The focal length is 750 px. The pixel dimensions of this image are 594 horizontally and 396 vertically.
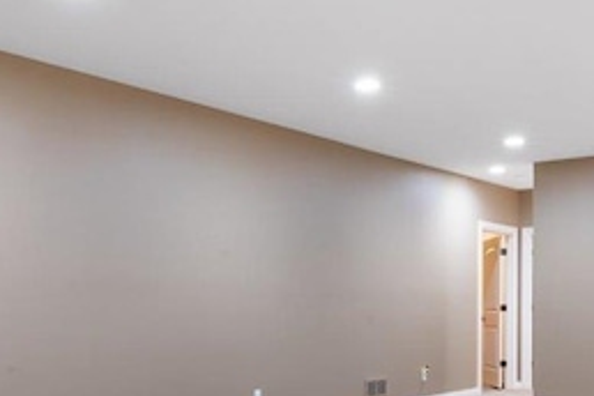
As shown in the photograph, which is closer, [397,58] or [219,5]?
[219,5]

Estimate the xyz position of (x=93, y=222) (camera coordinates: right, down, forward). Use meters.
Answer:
(-1.35, 0.18, 5.03)

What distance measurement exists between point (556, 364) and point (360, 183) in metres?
2.80

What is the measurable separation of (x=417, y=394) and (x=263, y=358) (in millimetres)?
2358

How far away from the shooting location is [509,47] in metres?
4.59

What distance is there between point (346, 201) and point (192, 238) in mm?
1954

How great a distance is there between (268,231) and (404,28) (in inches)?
96.1

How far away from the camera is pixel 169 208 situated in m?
5.53

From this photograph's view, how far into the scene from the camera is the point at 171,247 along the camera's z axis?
18.0 feet

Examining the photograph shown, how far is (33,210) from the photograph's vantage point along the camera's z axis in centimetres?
472

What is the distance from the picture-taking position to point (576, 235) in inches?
304

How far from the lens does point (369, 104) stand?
5.89 m

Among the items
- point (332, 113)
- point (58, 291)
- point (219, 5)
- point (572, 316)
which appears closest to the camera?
point (219, 5)

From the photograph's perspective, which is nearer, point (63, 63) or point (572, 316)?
point (63, 63)

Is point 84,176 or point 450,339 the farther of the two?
point 450,339

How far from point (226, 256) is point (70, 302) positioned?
143cm

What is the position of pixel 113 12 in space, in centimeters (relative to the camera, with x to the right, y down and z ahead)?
(-96, -95, 413)

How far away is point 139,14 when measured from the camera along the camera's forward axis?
13.6 feet

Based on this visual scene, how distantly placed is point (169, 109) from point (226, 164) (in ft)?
2.16

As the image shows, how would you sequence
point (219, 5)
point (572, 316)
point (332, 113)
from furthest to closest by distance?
point (572, 316) > point (332, 113) > point (219, 5)

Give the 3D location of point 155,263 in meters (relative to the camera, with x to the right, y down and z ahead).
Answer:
(-1.01, 0.48, 5.37)

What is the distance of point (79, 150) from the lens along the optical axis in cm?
503

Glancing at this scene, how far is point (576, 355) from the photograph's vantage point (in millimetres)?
7528
